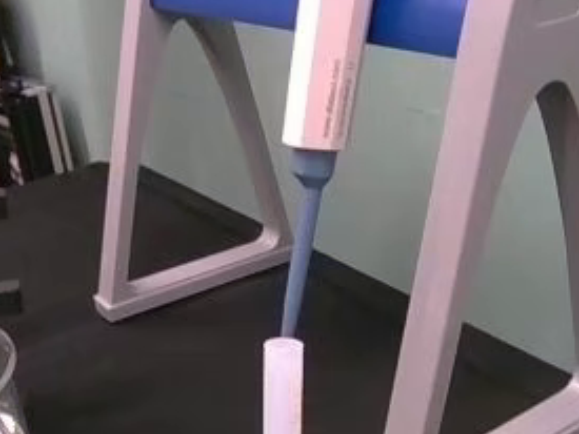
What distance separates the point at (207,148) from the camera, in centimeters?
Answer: approximately 132 cm
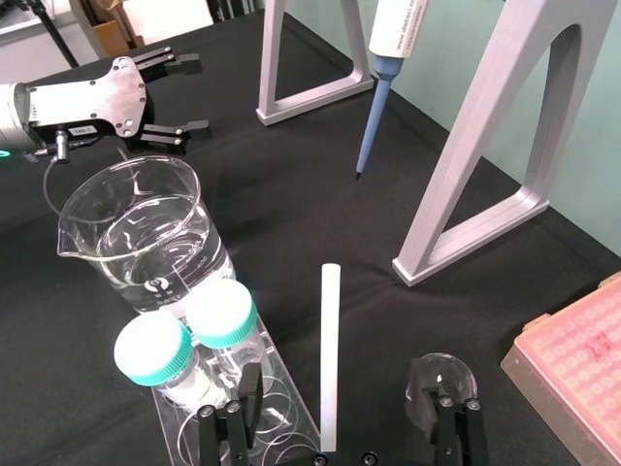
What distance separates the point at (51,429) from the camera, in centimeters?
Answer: approximately 28 cm
